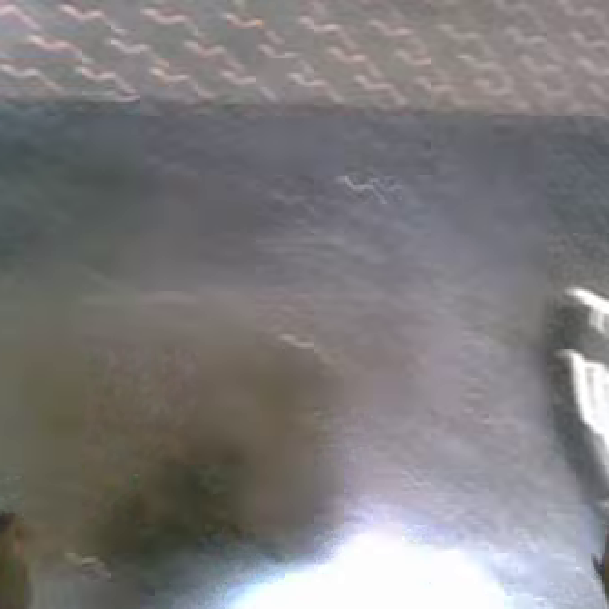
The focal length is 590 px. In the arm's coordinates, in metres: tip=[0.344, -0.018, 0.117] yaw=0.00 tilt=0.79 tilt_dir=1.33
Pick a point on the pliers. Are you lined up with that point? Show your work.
Pliers: pixel (602, 422)
Spot straight below the gripper: (247, 525)
Error right in the picture: about 0.133 m
Error up in the picture: about 0.041 m
Picture right, in the arm's axes = (cos(yaw), sin(yaw)) = (cos(0.00), sin(0.00)) = (1.000, 0.000)
Picture up, in the arm's axes = (-sin(yaw), cos(yaw)) = (0.000, 1.000)
Move = error right * picture right + error up * picture up = 0.133 * (1.000, 0.000) + 0.041 * (0.000, 1.000) = (0.133, 0.041) m
Target = tip + move = (0.344, -0.018) + (0.133, 0.041) = (0.477, 0.023) m
Length of the move = sqrt(0.133^2 + 0.041^2) = 0.139 m
Lined up (within 0.02 m)? 0.139 >= 0.02, so no
